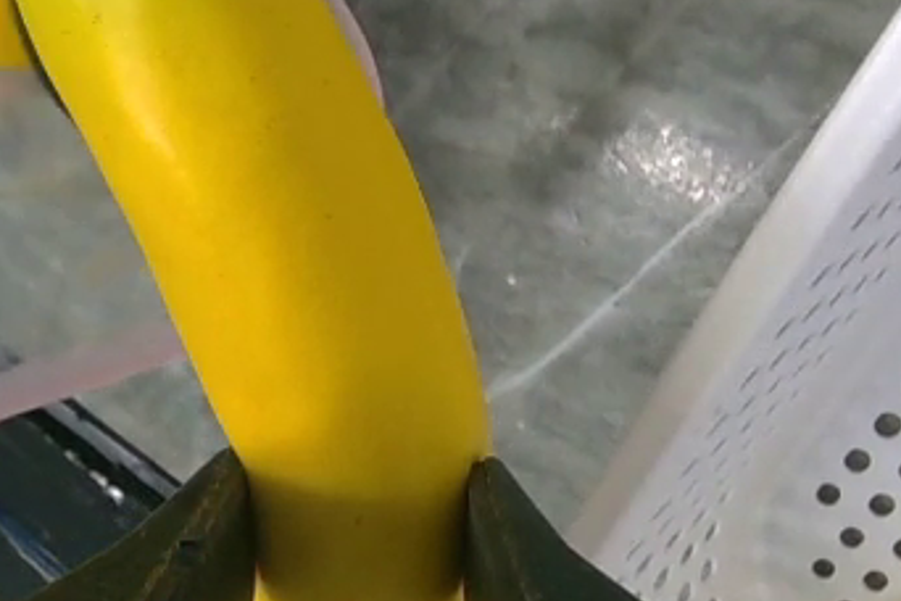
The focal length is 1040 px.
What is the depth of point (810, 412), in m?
0.243
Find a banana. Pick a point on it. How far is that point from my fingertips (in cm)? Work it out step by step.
Where the fingertips would meet: pixel (359, 473), depth ≈ 14.9 cm
Banana: pixel (198, 59), depth ≈ 11.1 cm
Forward = object depth - fingertip depth = 11.1 - 14.9 = -3.8 cm
Right of the fingertips ≈ -1.6 cm
Down from the fingertips ≈ -4.9 cm
Straight-line distance = √(forward² + right² + down²) = √((-3.8)² + (-1.6)² + (-4.9)²) = 6.4 cm
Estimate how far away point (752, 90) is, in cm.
23.8
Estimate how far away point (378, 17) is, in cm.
28.6
